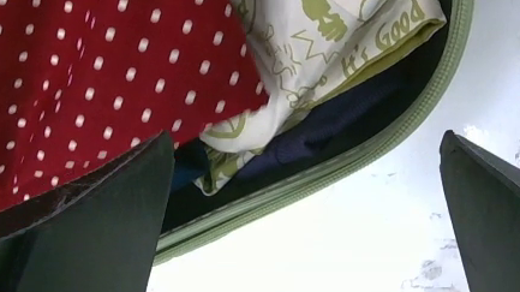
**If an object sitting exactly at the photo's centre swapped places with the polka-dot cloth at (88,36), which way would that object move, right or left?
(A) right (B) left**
B

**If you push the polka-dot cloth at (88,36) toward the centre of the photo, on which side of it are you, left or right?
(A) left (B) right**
A

